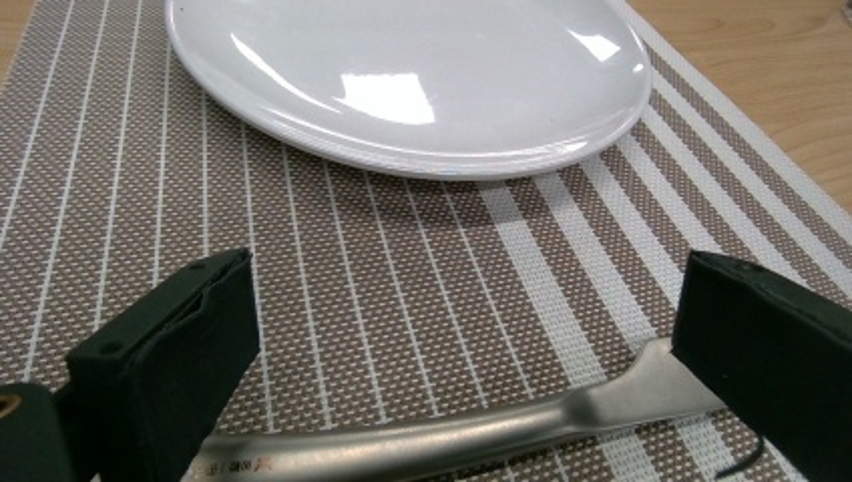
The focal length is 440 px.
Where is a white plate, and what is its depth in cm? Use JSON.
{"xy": [433, 89], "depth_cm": 18.1}
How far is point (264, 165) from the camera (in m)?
0.147
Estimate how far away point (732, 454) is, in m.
0.112
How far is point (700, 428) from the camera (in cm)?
11.4
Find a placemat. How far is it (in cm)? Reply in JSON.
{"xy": [459, 296], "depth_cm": 12.8}
